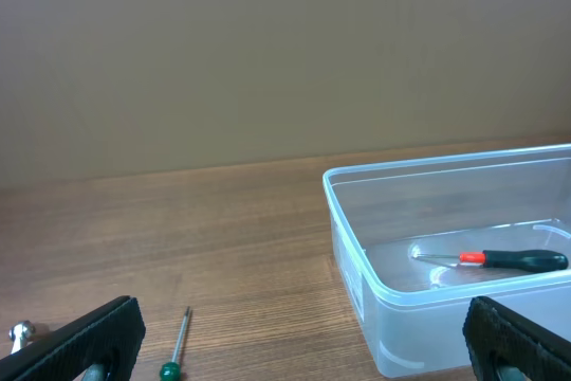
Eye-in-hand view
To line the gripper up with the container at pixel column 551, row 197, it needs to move twenty-eight centimetres right.
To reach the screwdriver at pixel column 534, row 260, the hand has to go right.
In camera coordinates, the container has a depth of thirty-nine centimetres.
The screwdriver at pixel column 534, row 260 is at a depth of thirty-four centimetres.
